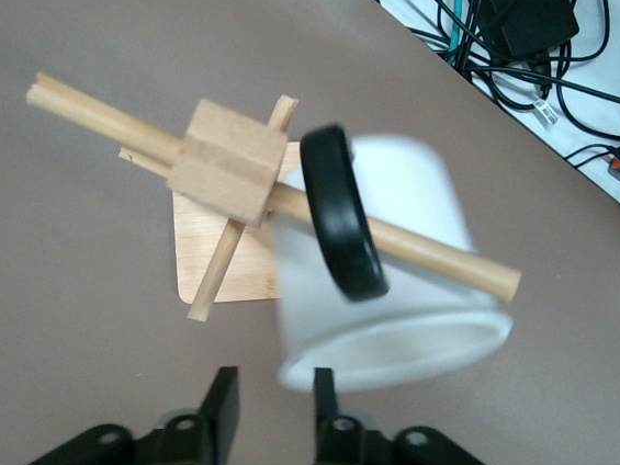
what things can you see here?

wooden rack, black ring, white cup-like container, cables, black gripper

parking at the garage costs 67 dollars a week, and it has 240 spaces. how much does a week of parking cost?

a week of parking costs 67 dollars.

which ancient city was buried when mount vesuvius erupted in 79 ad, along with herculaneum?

pompeii was buried in that eruption.

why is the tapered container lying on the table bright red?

it isn't red, the container is white.

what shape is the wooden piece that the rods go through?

it's a squarish block with slightly rounded corners.

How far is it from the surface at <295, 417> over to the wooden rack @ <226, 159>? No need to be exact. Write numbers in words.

sixteen inches

